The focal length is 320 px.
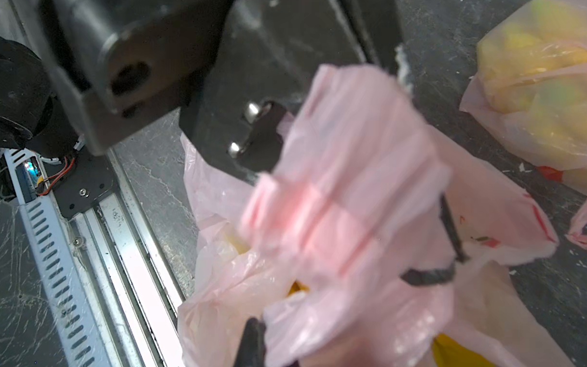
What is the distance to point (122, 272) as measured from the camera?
361 millimetres

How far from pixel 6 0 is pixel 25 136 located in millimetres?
347

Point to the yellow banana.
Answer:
(465,364)

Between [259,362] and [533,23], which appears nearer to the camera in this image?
[259,362]

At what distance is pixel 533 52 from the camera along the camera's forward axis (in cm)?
29.7

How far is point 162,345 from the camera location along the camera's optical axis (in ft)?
1.12

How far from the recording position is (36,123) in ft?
1.04

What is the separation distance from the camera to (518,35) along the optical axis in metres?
0.30

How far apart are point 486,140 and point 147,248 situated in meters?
0.40

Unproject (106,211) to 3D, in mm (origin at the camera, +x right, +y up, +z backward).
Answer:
(-226, -30, -379)

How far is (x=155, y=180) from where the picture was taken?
0.39 metres

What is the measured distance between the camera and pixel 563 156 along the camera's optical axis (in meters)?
0.30

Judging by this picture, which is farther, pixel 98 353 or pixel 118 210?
pixel 118 210

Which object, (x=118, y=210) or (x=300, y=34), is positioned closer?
(x=300, y=34)

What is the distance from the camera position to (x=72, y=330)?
0.35 meters

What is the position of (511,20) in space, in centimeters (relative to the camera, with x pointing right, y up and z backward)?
(20.6, 14.6, -30.9)

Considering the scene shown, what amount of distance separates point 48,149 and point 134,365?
243 millimetres

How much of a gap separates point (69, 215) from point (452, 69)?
490mm
